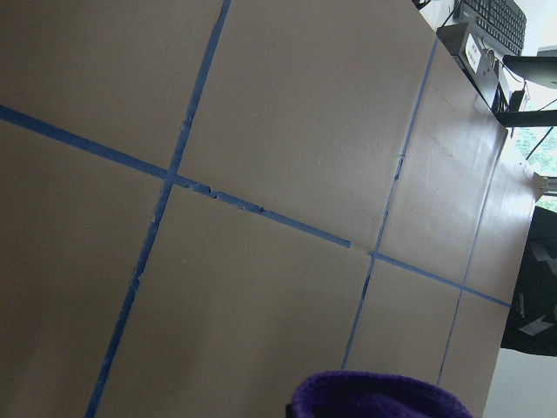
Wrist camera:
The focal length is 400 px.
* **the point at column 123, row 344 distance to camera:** 0.39m
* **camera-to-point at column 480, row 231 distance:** 0.98m
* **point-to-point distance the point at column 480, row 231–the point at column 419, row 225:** 0.31m
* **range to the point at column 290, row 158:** 0.51m
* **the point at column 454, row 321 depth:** 0.95m
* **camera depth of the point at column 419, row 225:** 0.77m
